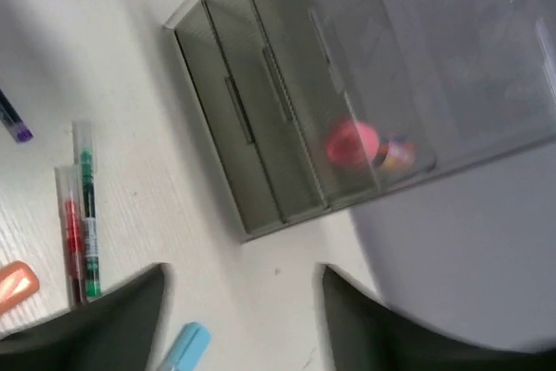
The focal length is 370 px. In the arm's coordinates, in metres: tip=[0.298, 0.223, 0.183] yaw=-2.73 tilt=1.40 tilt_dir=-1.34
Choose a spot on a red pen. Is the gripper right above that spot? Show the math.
Red pen: at (66, 176)
Where the gripper would land: (72, 326)
Gap right in the image ≈ -0.031 m
Gap up in the image ≈ 0.104 m
Image right, in the arm's axes = (cos(yaw), sin(yaw)) = (cos(-2.73), sin(-2.73)) = (-0.916, -0.400)
Image up, in the arm's axes = (-sin(yaw), cos(yaw)) = (0.400, -0.916)
Move = gap right · image right + gap up · image up = -0.031 · (-0.916, -0.400) + 0.104 · (0.400, -0.916) = (0.070, -0.083) m
Target = tip + move = (0.298, 0.223) + (0.070, -0.083) = (0.368, 0.140) m
Length of the move = √(0.070² + (-0.083)²) = 0.109 m
Lined up (within 0.02 m)? 0.109 ≥ 0.02, so no
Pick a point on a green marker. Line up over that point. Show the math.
Green marker: at (82, 126)
Where the gripper would land: (72, 326)
Gap right in the image ≈ -0.029 m (measured in the arm's xy plane; from this camera angle, the point appears right of the landing spot)
Gap up in the image ≈ 0.153 m
Image right, in the arm's axes = (cos(yaw), sin(yaw)) = (cos(-2.73), sin(-2.73)) = (-0.916, -0.400)
Image up, in the arm's axes = (-sin(yaw), cos(yaw)) = (0.400, -0.916)
Move = gap right · image right + gap up · image up = -0.029 · (-0.916, -0.400) + 0.153 · (0.400, -0.916) = (0.088, -0.129) m
Target = tip + move = (0.298, 0.223) + (0.088, -0.129) = (0.386, 0.094) m
Length of the move = √(0.088² + (-0.129)²) = 0.156 m
Lined up to begin with (within 0.02 m)? 0.156 ≥ 0.02, so no
